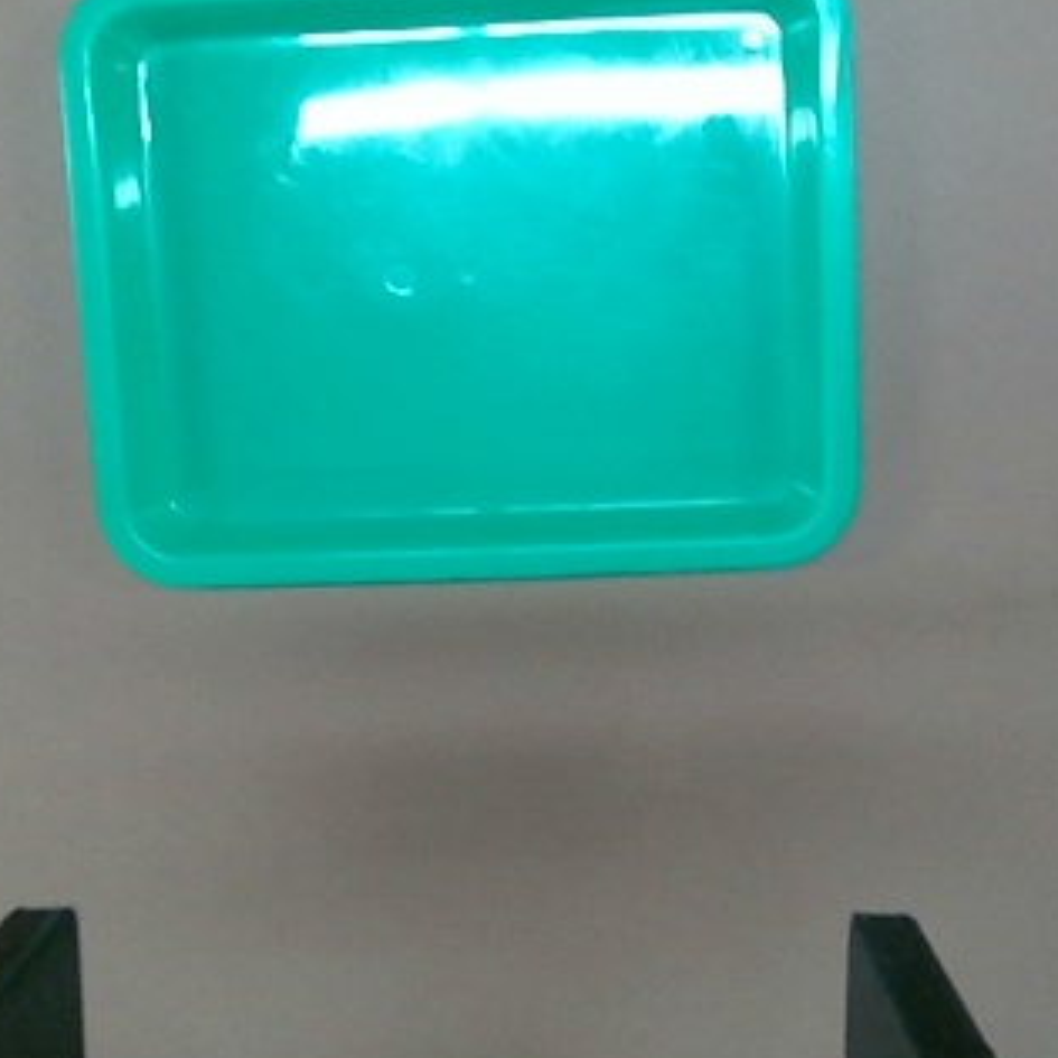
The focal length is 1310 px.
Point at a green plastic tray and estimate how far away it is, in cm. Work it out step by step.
Pixel: (468, 243)
Opposite edges: (83, 281), (855, 249)
Apparent span = √((855 − 83)² + (281 − 249)²) = 773 px
Real span ≈ 32.6 cm
Distance from the camera = focal length × real span / apparent span = 1310 × 32.6 / 773 = 55.2 cm
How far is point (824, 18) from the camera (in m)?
0.530
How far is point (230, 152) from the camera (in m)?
0.574
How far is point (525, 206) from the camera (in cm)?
57.2
